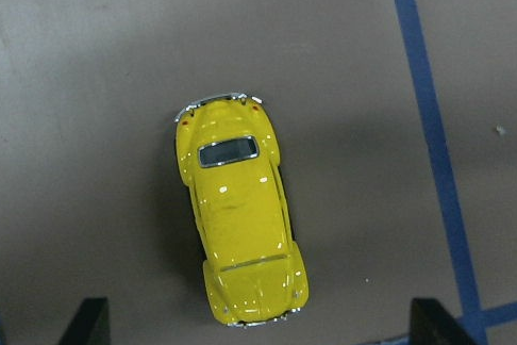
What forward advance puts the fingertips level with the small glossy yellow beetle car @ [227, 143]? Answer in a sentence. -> The fingertips would draw even with the small glossy yellow beetle car @ [227, 143] after a forward move of 5.9 cm.
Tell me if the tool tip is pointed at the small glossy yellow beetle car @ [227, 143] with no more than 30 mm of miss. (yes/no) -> No.
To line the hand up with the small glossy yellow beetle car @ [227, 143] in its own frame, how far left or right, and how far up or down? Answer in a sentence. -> In gripper coordinates, pointing the fingers straight at the small glossy yellow beetle car @ [227, 143] calls for a shift of 0.8 cm left and 4.7 cm up.
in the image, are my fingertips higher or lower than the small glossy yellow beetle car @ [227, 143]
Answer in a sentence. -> The fingertips are lower in the image.
